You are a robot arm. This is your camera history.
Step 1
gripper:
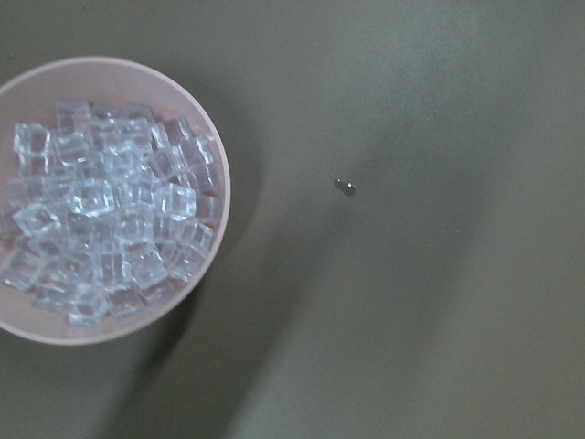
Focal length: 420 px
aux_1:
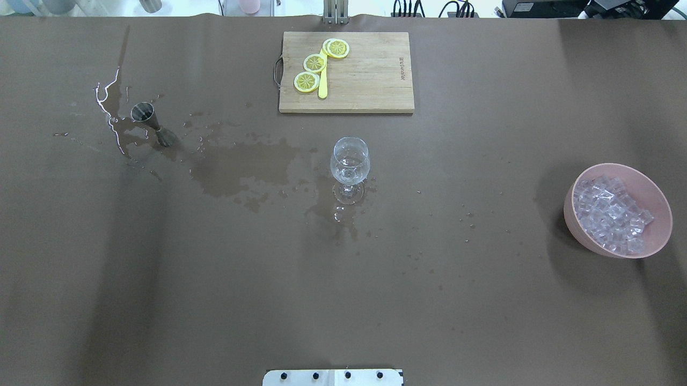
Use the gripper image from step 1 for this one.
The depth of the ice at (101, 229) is 31 centimetres.
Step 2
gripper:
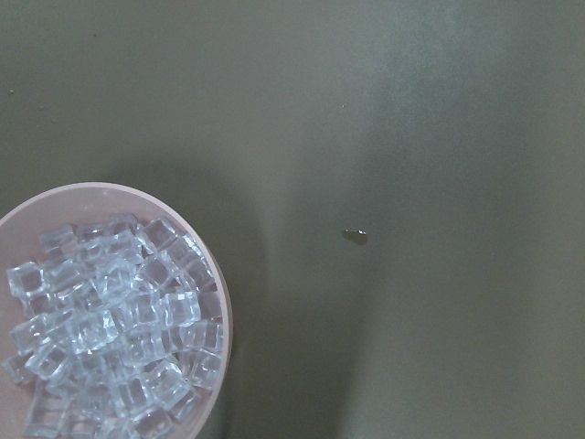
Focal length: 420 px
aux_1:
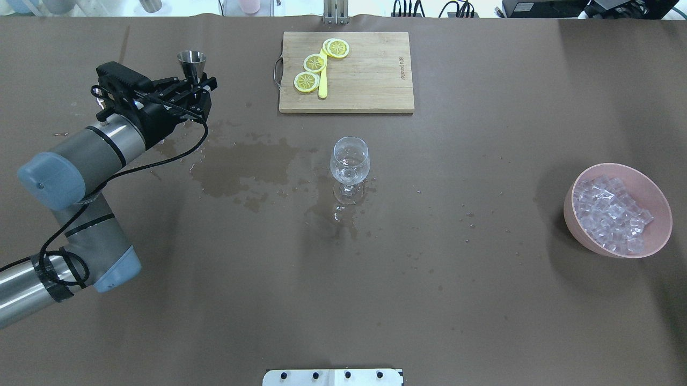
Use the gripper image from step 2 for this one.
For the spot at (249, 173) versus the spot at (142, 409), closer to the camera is the spot at (142, 409).
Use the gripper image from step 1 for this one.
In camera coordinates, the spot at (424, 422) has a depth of 35 centimetres.
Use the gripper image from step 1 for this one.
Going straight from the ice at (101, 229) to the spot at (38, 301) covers 6 centimetres.
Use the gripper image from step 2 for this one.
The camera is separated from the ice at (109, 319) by 30 centimetres.
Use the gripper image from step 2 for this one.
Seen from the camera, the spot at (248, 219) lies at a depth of 37 centimetres.
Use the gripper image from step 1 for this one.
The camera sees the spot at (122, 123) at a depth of 32 centimetres.
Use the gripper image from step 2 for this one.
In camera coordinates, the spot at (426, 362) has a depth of 33 centimetres.
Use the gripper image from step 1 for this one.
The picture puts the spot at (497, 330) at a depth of 37 centimetres.
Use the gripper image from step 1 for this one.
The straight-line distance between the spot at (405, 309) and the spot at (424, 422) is 9 centimetres.
